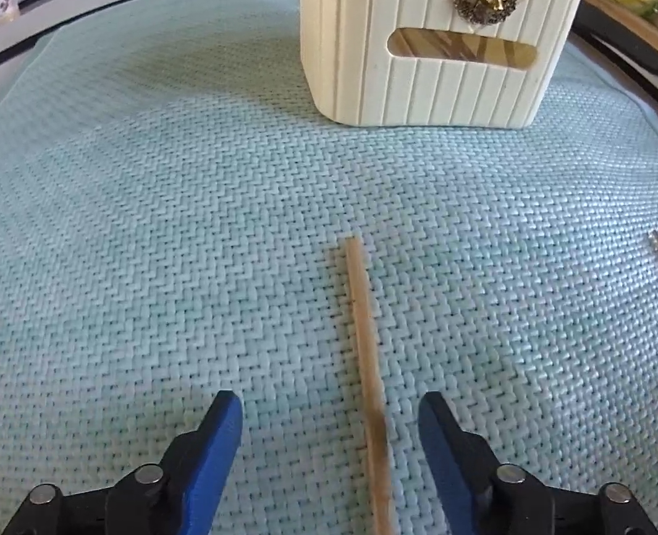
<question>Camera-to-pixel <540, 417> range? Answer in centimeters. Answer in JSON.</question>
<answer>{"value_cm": 12.2}</answer>
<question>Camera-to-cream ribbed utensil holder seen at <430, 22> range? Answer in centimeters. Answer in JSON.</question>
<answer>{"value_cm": 16.1}</answer>
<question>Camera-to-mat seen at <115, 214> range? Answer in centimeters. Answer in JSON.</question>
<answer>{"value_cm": 17.7}</answer>
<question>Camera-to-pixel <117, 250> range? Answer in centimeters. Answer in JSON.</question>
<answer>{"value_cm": 16.4}</answer>
